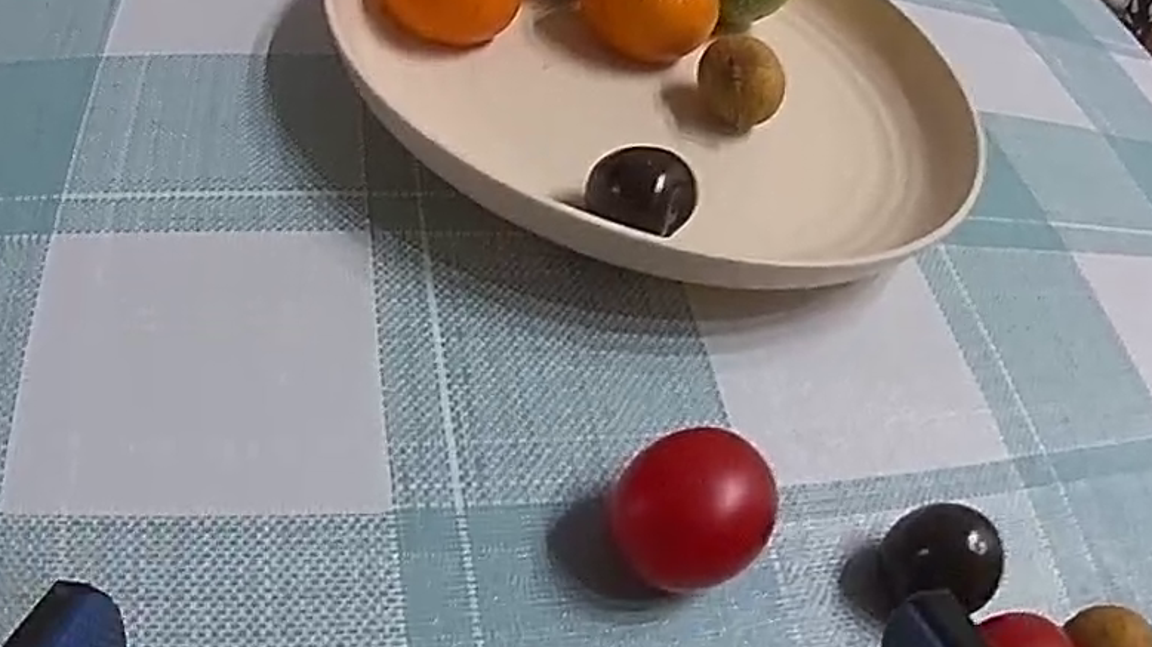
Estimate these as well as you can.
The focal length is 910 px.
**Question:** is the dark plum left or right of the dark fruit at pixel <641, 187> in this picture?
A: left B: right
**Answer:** B

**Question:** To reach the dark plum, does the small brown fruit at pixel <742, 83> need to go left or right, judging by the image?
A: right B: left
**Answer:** A

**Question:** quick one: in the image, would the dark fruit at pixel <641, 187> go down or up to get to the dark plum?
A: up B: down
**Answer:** B

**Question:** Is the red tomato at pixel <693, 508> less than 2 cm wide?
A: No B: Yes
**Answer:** A

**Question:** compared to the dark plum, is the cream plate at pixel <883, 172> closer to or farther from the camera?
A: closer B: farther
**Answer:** B

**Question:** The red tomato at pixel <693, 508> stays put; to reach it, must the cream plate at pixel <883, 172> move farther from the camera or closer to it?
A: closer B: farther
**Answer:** A

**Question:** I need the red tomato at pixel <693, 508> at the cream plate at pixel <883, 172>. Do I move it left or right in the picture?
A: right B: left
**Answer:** A

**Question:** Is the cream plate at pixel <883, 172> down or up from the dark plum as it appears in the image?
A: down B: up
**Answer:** B

